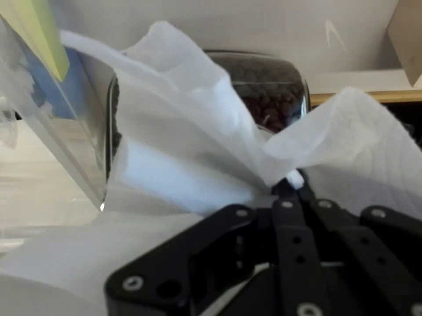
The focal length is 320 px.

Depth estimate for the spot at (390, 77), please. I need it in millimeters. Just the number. 292
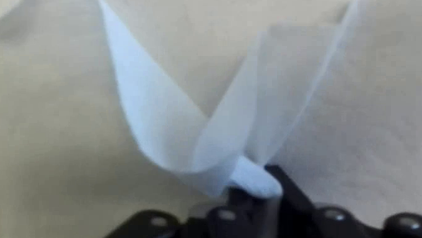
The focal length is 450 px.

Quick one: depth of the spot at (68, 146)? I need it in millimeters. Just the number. 165
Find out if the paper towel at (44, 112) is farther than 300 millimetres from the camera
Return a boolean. False
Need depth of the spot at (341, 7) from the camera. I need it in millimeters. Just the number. 158
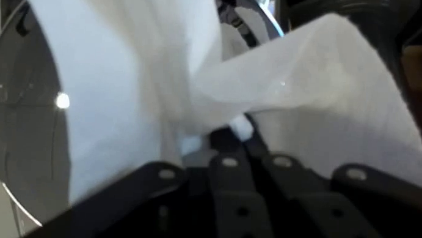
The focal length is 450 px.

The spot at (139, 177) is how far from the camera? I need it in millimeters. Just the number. 118
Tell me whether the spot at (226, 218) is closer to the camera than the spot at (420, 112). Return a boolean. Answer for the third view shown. True
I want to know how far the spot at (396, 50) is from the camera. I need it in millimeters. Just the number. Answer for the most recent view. 353
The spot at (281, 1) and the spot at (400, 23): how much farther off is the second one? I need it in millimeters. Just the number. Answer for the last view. 138
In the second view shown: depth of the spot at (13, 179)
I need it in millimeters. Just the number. 167
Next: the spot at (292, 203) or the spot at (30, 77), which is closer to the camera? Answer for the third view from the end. spot at (292, 203)
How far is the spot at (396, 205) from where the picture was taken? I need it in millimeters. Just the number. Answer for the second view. 186
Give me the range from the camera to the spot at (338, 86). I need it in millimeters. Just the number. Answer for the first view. 299
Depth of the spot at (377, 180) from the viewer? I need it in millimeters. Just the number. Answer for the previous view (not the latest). 182
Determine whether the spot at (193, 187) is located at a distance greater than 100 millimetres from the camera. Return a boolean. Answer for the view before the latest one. True
